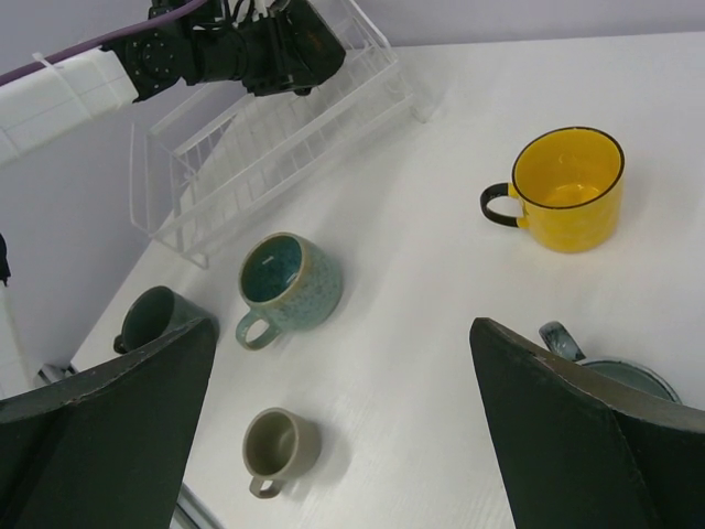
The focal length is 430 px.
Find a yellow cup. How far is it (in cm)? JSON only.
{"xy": [566, 184], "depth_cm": 43.5}
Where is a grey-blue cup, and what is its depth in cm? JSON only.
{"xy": [282, 272], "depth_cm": 55.7}
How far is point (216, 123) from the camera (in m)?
0.80
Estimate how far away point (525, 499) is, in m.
0.10
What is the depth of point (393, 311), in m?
0.48
